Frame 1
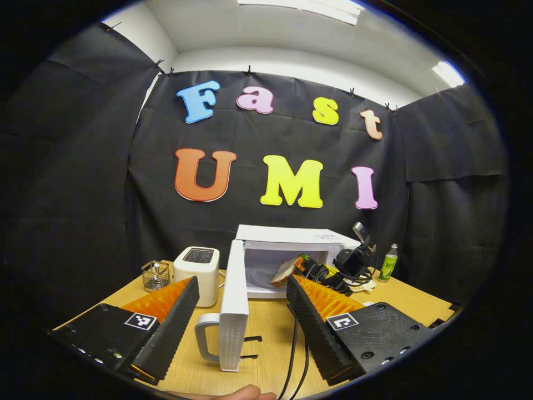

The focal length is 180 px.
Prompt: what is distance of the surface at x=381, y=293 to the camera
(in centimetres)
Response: approximately 49.0 centimetres

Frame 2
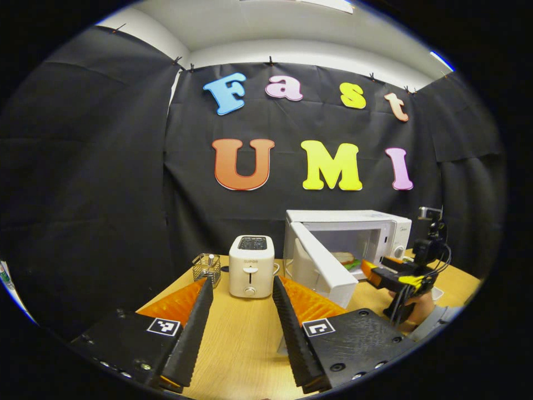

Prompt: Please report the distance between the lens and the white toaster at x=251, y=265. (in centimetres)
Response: approximately 39.8 centimetres

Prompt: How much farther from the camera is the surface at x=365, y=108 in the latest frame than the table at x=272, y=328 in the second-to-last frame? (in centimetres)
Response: 49.2 centimetres

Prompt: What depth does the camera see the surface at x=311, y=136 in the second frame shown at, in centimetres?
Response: approximately 84.8 centimetres

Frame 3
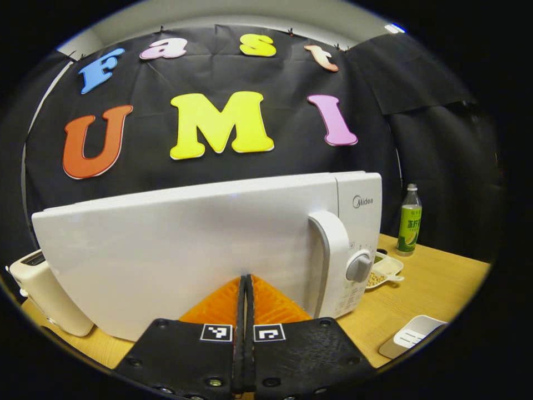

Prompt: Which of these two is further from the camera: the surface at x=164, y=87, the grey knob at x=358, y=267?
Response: the surface at x=164, y=87

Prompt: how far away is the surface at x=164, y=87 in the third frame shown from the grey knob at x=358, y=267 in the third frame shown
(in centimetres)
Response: approximately 76.8 centimetres

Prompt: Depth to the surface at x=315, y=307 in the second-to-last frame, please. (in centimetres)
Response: approximately 8.7 centimetres

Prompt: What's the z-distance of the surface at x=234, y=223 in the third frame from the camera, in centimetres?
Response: approximately 12.8 centimetres

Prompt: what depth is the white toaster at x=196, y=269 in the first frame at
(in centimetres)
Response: approximately 38.3 centimetres

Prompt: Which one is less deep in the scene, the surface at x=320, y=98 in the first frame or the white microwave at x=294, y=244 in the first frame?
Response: the white microwave at x=294, y=244 in the first frame

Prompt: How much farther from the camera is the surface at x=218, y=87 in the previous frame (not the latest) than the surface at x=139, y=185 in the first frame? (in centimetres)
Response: 11.8 centimetres

